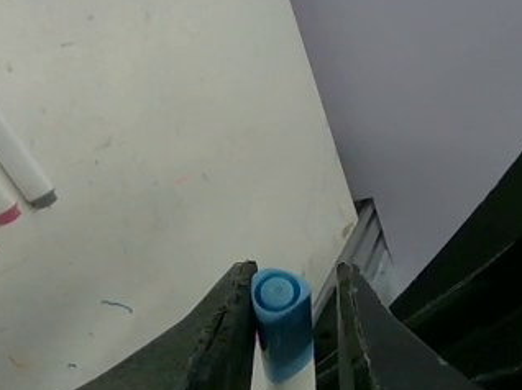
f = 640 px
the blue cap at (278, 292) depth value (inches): 5
